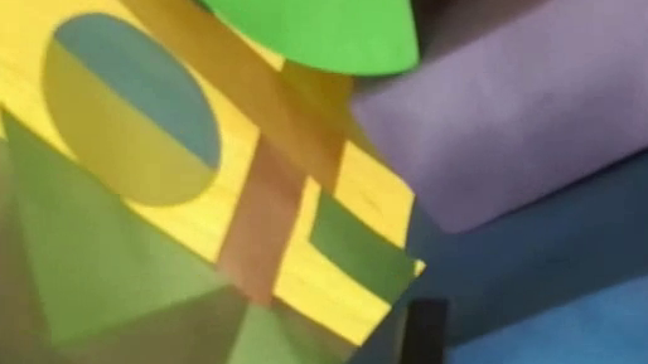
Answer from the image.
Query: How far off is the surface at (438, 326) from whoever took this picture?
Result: 14.2 centimetres
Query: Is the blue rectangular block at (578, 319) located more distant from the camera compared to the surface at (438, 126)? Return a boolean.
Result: false
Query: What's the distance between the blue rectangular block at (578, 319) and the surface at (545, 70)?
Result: 4.9 centimetres
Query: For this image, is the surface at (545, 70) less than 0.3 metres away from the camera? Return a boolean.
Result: true
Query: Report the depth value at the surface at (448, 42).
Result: 17.9 centimetres
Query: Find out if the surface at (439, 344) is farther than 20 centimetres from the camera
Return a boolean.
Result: false
